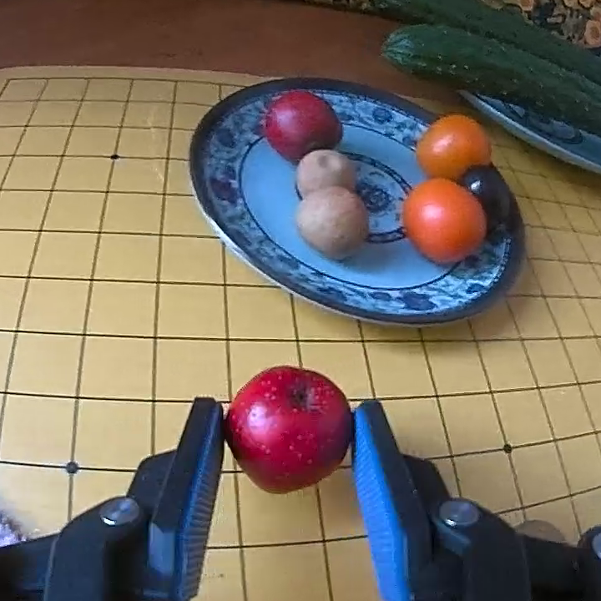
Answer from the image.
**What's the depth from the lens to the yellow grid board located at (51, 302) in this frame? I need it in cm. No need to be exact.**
16 cm

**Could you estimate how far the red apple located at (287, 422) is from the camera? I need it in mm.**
108 mm

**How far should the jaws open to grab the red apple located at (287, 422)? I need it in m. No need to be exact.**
0.03 m

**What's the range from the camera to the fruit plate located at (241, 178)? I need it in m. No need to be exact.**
0.21 m

